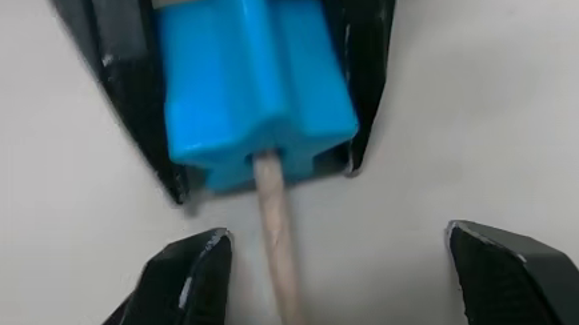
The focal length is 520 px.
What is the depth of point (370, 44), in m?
0.093
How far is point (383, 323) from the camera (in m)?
0.098
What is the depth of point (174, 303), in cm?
7.3
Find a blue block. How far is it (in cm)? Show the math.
Pixel: (256, 83)
Edges: (167, 86), (335, 58)
Apparent size = √((335 - 167)² + (86 - 58)²) = 170 px
Physical size ≈ 3.0 cm
Depth = focal length × physical size / apparent size = 520 × 3.0 / 170 = 9.2 cm
